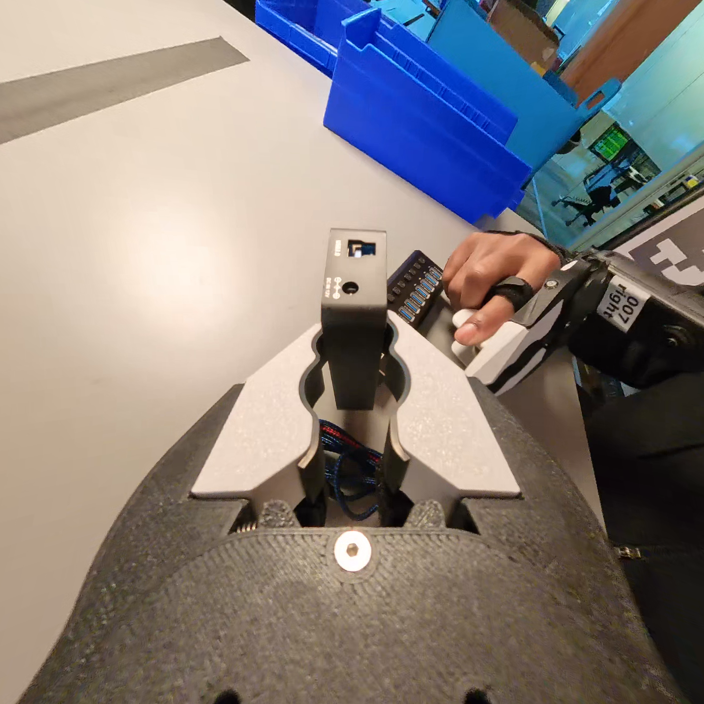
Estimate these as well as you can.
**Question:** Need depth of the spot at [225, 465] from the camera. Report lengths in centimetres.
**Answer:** I'd estimate 6.9 centimetres.

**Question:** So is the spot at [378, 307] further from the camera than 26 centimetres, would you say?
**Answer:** no

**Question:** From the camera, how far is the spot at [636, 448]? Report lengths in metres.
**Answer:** That's 0.310 metres.

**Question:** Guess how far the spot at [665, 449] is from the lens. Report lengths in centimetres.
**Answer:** 28.7 centimetres or so.

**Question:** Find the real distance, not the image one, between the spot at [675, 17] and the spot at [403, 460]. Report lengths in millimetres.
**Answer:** It's about 1847 millimetres.

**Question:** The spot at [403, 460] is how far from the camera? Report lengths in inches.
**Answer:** Close to 2.8 inches.

